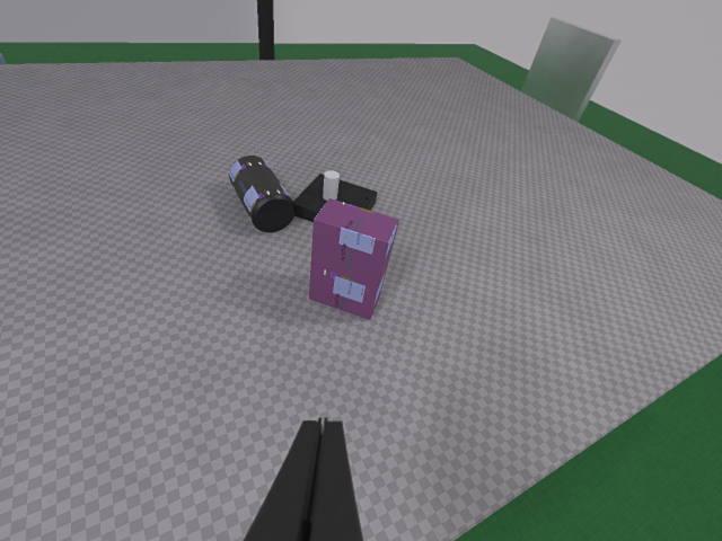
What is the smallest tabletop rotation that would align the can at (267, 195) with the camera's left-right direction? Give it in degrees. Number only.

61

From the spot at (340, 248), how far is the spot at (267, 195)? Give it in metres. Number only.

0.174

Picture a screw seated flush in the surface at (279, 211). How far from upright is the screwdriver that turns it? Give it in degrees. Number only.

90

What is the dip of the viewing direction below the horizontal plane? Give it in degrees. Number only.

44

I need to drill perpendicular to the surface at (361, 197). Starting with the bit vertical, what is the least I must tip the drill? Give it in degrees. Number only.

0

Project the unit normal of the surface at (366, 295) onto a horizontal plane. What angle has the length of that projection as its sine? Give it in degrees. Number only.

90

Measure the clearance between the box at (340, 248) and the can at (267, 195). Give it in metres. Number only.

0.108

